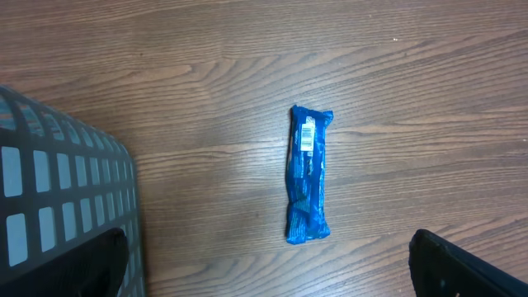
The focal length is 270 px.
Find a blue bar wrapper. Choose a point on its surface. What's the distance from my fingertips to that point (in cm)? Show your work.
Where the fingertips would meet: at (262, 244), depth ~ 9.5 cm
Blue bar wrapper: at (307, 227), depth ~ 36.7 cm
Forward = object depth - fingertip depth = 36.7 - 9.5 = 27.2 cm
Right of the fingertips ~ 5.8 cm
Down from the fingertips ~ 7.3 cm
Straight-line distance = sqrt(forward**2 + right**2 + down**2) = sqrt(27.2**2 + 5.8**2 + 7.3**2) = 28.8 cm
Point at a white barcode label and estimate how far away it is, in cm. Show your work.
Position in the image: (307, 127)
Edges: (306, 150), (308, 119)
Apparent size = sqrt((308 - 306)**2 + (150 - 119)**2) = 31 px
True size ~ 4.3 cm
Distance from the camera = focal length * true size / apparent size = 270 * 4.3 / 31 = 37.5 cm
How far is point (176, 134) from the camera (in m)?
0.385
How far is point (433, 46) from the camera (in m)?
0.415
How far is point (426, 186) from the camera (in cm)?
40.1
